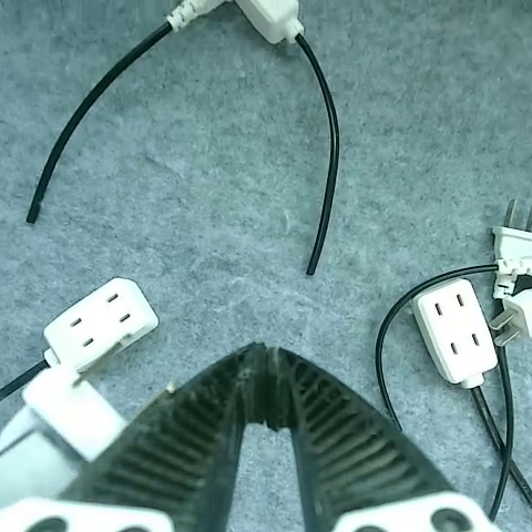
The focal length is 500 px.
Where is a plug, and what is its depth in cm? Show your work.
Location: (450, 318)
Endpoints: (437, 285), (476, 386)
Span in the image = sqrt((476 - 437)^2 + (386 - 285)^2) = 108 px
Physical span ≈ 5.9 cm
Depth = focal length * physical span / span in the image = 500 * 5.9 / 108 = 27.3 cm
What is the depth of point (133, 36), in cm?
27.3
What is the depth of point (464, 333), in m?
0.26
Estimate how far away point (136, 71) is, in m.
0.27
